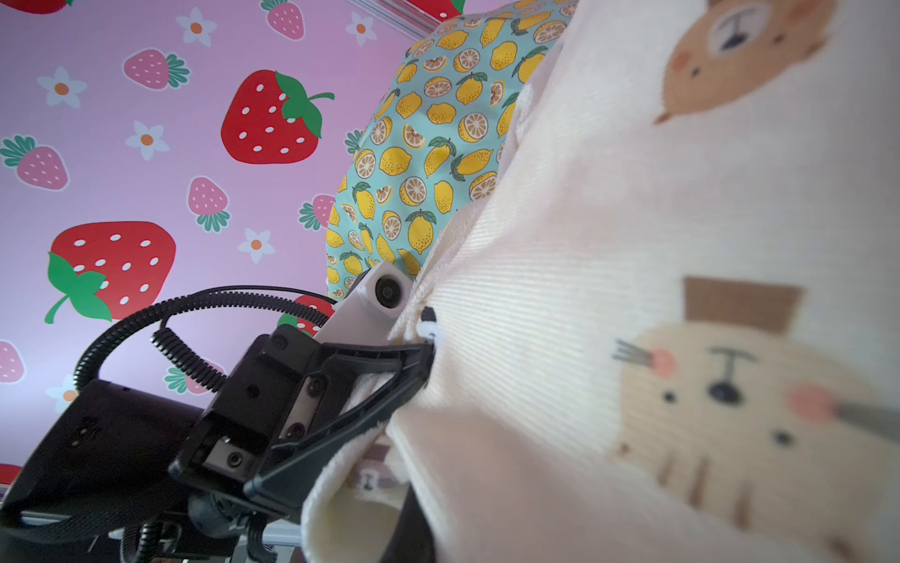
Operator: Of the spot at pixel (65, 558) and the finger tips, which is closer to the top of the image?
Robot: the finger tips
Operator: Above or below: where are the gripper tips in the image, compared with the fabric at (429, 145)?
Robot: below
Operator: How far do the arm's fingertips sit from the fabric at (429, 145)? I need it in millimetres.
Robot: 305 mm
